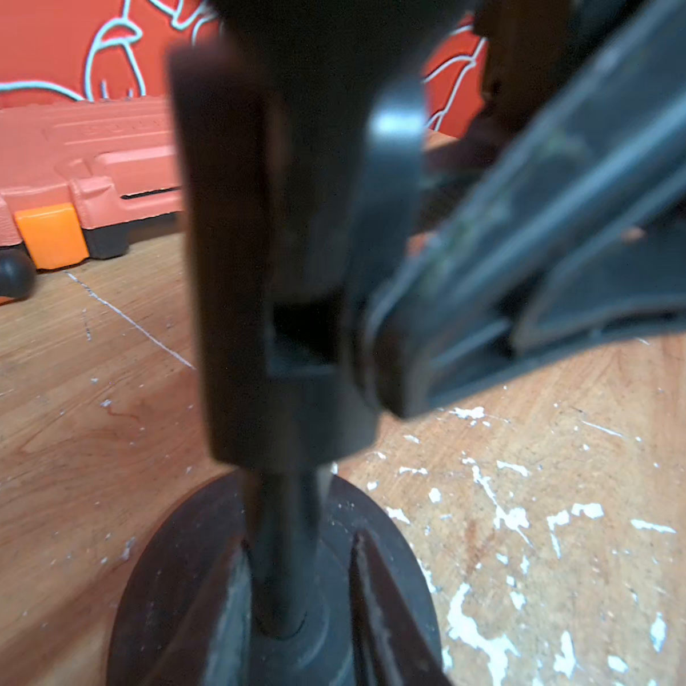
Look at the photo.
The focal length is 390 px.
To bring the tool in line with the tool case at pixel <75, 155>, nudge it left.
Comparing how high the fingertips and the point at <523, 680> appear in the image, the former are higher.
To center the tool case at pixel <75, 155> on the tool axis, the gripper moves 17.0 centimetres to the left and 6.8 centimetres up.
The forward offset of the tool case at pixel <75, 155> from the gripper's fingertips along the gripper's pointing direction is 25.6 centimetres.
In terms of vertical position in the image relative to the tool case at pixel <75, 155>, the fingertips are further down.
